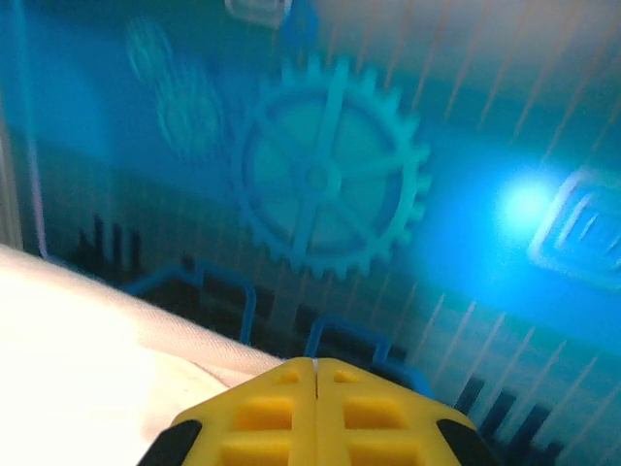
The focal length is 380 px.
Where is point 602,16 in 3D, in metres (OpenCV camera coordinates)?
(0.268, -0.204, 0.348)

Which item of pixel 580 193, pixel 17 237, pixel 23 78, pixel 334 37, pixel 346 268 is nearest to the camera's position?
pixel 580 193

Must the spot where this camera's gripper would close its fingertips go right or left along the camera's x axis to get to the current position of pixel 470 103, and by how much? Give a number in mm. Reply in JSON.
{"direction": "right", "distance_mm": 171}

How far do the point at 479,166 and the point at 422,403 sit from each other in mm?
414

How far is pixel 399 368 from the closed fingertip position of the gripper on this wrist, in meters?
0.506

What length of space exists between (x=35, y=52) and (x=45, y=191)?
0.241 metres

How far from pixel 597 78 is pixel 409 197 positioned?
0.705ft

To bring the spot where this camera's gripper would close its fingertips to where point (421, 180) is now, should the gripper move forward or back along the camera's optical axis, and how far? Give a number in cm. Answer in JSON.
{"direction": "forward", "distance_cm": 36.3}

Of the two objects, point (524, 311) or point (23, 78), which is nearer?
point (524, 311)

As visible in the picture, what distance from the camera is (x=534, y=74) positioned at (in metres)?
0.381

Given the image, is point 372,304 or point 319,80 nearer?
point 319,80

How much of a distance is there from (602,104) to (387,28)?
22.9 cm

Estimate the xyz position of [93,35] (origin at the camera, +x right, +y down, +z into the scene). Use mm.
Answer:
(-320, -295, 551)

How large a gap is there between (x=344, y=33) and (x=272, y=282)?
1.161 ft

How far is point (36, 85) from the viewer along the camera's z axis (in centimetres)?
62.3

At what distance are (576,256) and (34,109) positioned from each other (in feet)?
2.752

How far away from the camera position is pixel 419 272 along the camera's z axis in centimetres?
49.6

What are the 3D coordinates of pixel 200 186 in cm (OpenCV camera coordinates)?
(-16.9, -7.6, 57.5)

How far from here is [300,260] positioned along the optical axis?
55.6 cm

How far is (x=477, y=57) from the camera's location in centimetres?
39.4

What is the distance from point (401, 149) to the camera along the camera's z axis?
0.453 meters

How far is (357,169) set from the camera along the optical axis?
481 mm

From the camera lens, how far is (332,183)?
49.9 cm

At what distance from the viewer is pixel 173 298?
2.215 feet

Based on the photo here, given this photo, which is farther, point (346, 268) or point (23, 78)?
point (23, 78)

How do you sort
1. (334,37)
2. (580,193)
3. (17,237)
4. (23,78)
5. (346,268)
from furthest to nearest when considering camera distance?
(17,237)
(23,78)
(346,268)
(334,37)
(580,193)

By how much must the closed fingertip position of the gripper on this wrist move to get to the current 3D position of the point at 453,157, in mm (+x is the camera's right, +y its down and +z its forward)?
(161, -125, 342)
